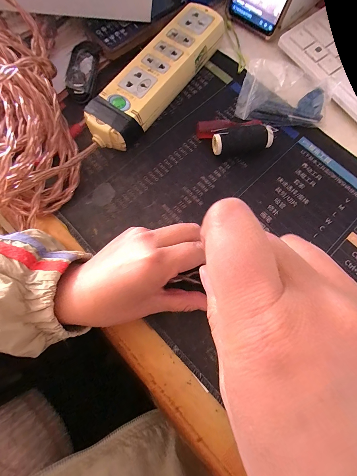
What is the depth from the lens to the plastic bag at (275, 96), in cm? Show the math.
Opposite edges: (238, 94), (328, 94)
Real size parallel to the image plane ≈ 10.5 cm
Apparent size = 328 - 238 = 90 px
Focal length ≈ 230 px
Distance from the camera = focal length × real size / apparent size = 230 × 10.5 / 90 = 26.8 cm
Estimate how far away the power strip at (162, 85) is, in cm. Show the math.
Opposite edges: (220, 15), (93, 141)
Real size parallel to the image plane ≈ 21.2 cm
Apparent size = √((220 - 93)² + (141 - 15)²) = 179 px
Distance from the camera = focal length × real size / apparent size = 230 × 21.2 / 179 = 27.2 cm
